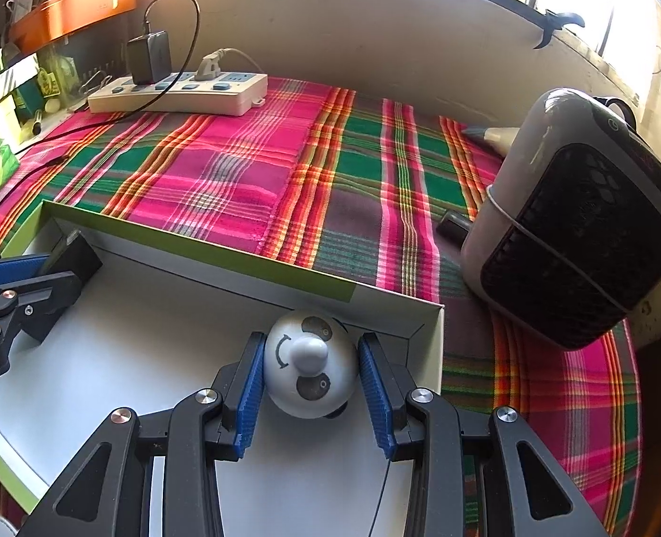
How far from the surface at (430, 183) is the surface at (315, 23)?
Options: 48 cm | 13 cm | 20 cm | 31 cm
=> 31 cm
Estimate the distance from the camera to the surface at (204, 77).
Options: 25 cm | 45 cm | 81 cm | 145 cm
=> 25 cm
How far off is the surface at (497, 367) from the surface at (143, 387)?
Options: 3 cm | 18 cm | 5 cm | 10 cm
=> 18 cm
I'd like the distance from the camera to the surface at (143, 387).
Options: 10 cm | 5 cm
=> 10 cm
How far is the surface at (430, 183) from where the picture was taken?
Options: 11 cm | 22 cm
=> 22 cm
